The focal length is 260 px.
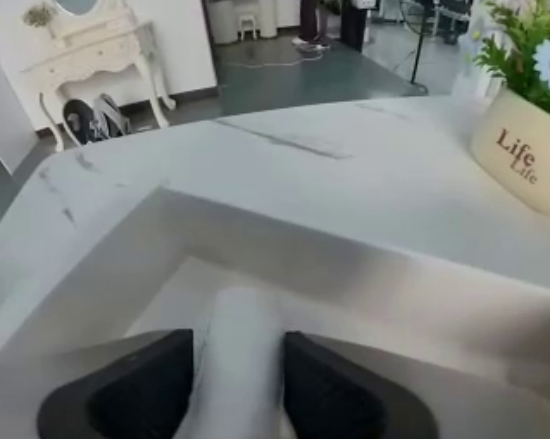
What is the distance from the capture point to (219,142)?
0.847ft

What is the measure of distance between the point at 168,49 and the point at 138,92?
44.9cm

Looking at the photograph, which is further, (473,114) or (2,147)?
(2,147)

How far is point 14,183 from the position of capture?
155.7 cm

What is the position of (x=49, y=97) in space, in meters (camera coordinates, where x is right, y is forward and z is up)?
(-1.880, 1.587, 1.027)

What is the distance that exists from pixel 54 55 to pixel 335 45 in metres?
3.416

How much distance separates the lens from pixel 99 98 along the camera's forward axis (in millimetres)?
1473

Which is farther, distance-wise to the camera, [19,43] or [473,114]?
[19,43]

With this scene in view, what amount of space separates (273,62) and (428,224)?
10.458ft

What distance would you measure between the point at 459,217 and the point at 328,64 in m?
3.083

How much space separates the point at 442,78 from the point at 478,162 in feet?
12.926

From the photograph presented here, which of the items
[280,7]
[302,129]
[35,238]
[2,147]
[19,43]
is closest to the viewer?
[35,238]

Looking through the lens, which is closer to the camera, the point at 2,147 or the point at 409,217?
the point at 409,217

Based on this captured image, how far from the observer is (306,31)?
3.280 meters

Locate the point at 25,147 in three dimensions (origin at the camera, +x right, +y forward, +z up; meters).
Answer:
(-2.378, 1.792, 0.678)

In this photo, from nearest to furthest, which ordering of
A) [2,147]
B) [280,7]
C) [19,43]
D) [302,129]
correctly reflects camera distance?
[302,129], [19,43], [2,147], [280,7]

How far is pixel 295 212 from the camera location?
0.187 metres

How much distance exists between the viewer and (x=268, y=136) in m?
0.260

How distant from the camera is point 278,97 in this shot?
210.7cm

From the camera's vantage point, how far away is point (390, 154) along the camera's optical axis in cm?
23.4

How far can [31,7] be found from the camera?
110.0 centimetres

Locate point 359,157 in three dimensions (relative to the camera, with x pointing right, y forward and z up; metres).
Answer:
(0.077, 0.231, 0.056)

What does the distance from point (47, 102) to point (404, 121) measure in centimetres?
262.5
